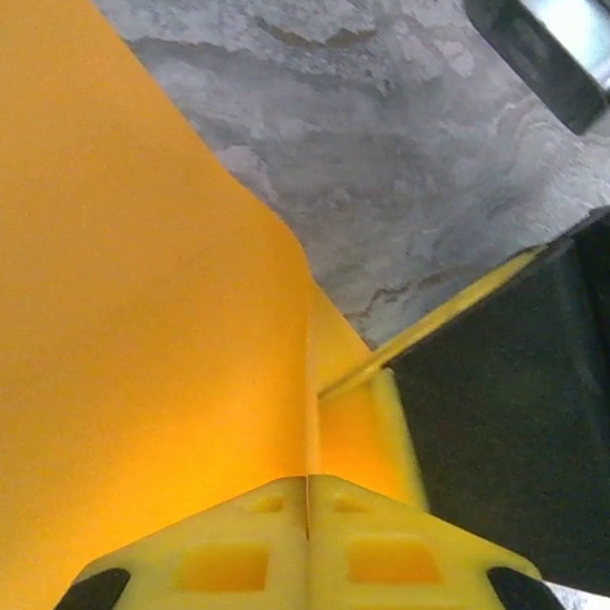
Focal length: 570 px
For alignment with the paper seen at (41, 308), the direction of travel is left.
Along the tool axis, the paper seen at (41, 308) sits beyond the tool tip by 2.9 cm.
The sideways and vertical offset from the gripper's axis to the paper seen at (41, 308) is 5.1 cm to the left and 2.2 cm up.
